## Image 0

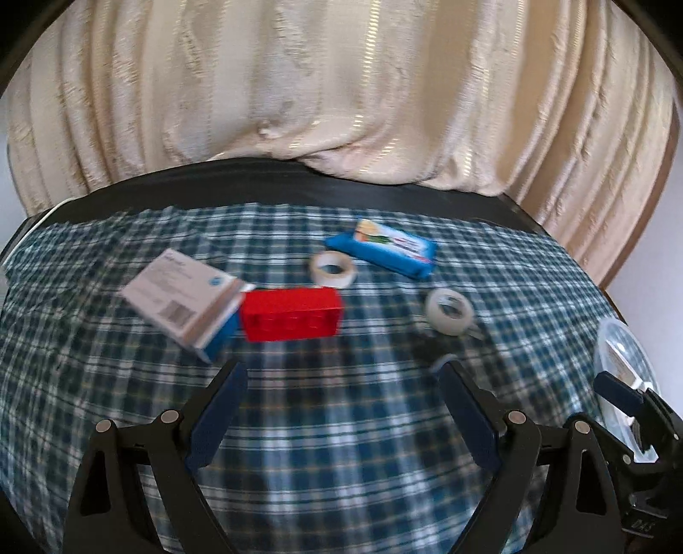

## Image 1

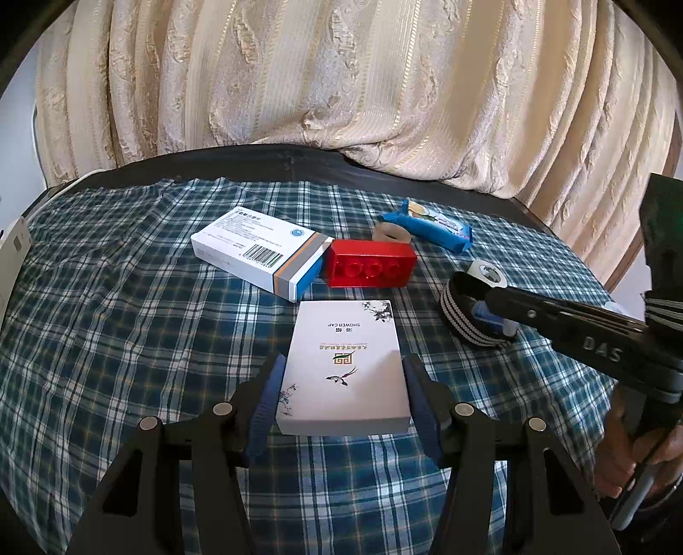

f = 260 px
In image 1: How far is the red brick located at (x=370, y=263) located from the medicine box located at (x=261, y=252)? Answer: 0.079 m
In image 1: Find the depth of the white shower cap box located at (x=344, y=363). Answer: 0.119 m
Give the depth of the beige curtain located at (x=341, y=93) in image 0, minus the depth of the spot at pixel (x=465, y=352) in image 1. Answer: 0.146 m
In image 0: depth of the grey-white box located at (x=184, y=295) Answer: 0.166 m
